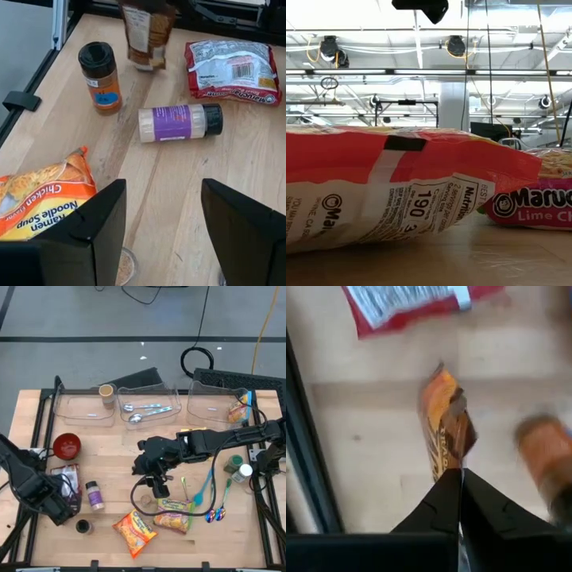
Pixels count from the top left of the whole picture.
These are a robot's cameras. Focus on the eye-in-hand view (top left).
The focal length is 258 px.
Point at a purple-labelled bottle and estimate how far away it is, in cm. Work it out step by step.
Position in the image: (181, 121)
Edge pixels: (138, 125), (222, 118)
Span in pixels = sqrt((222 - 138)^2 + (125 - 118)^2) = 84 px
Real span ≈ 11.1 cm
Depth = focal length * real span / span in pixels = 258 * 11.1 / 84 = 34.1 cm
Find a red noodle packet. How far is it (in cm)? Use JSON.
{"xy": [233, 71], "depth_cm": 37.0}
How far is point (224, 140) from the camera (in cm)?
36.9
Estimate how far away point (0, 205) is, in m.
0.302
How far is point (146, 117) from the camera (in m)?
0.341
